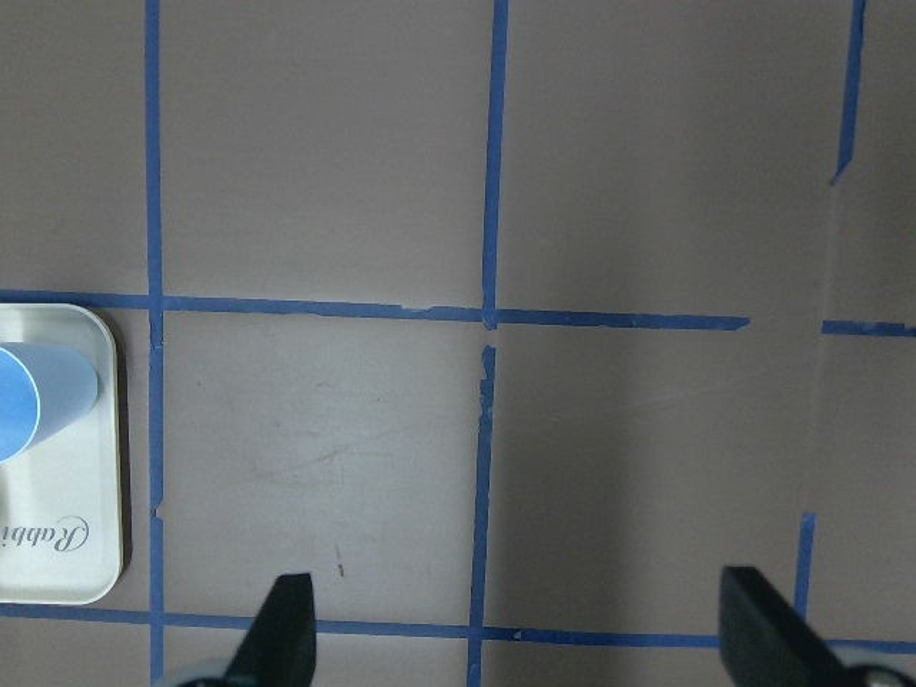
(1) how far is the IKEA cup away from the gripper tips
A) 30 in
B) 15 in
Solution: B) 15 in
